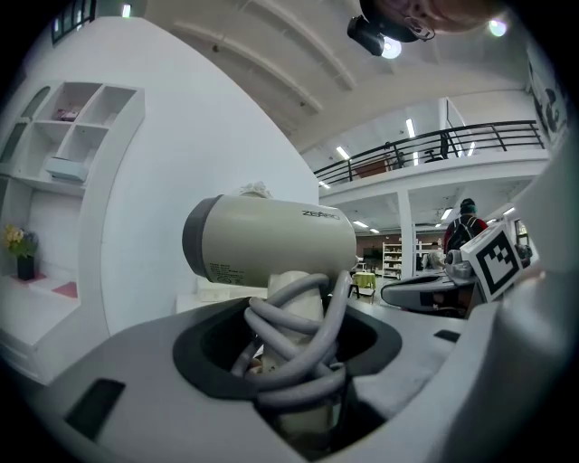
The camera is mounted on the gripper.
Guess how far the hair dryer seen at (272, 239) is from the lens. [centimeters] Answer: 9.5 centimeters
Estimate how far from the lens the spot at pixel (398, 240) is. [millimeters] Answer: 5841 millimeters
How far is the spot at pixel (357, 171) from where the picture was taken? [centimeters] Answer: 338.4 centimeters
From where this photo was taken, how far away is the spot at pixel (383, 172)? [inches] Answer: 112.1 inches
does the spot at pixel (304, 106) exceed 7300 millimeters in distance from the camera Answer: no
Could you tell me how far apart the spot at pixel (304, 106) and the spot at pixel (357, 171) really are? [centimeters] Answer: 312.6 centimeters
